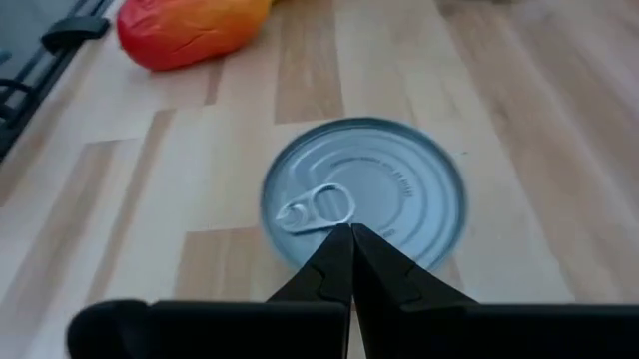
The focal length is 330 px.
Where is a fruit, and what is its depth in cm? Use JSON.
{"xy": [176, 33], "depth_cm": 23.2}
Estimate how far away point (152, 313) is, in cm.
3.5
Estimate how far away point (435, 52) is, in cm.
23.8
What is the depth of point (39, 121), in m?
0.24
